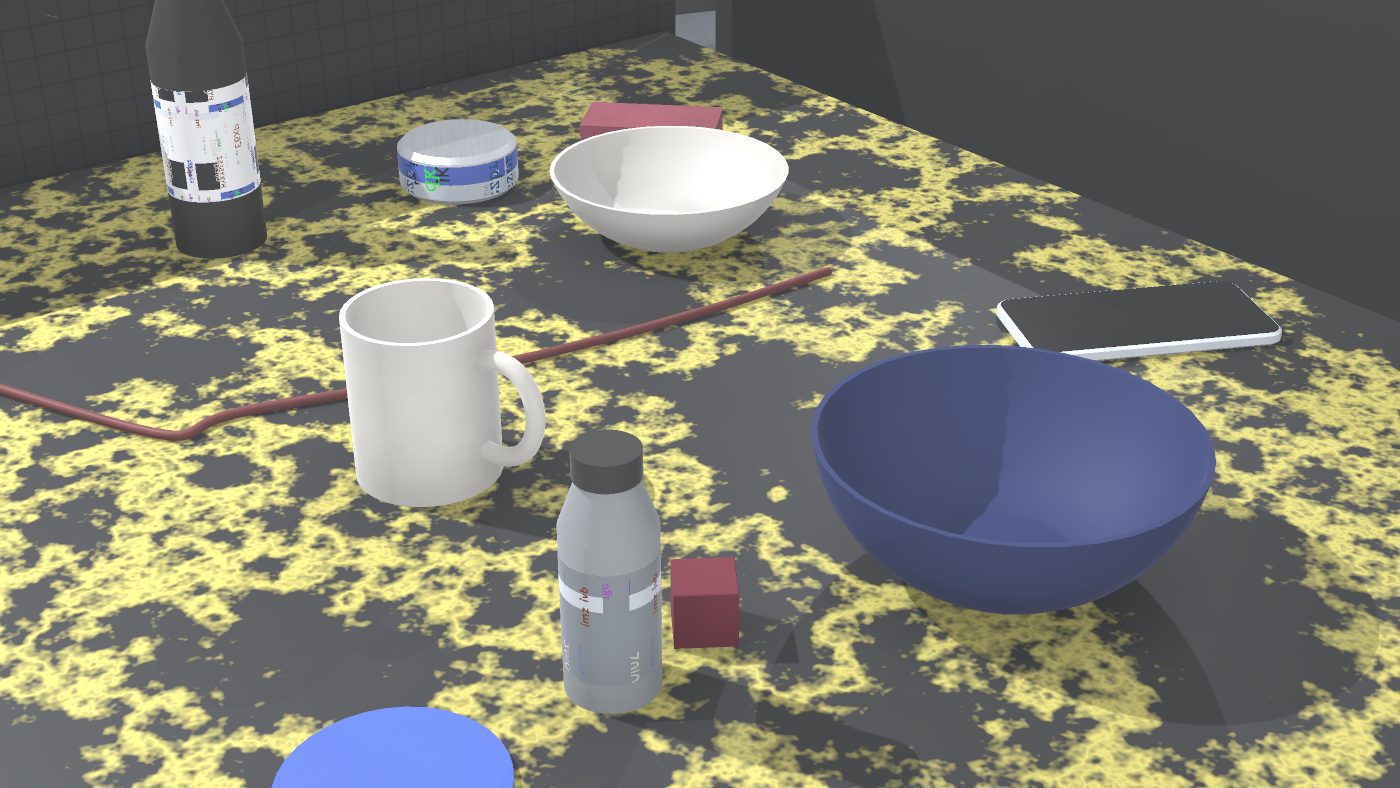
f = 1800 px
In this picture, how far from the camera is the can at (457,161)? That's 124.8 cm.
which one is more distant the point at (501,165) or the cube at (704,602) The point at (501,165).
depth from camera for the point at (1397,155) I'd estimate 115.3 cm.
Where along the depth axis is the bowl at (1010,473), counting from the camera? It's about 91.8 cm away.
How much is the distance from the cube at (704,602) to the can at (457,161)? Around 54.1 cm, point to point.
Tell which is farther away: the point at (848,214) or the point at (1001,694). The point at (848,214), it's more distant.
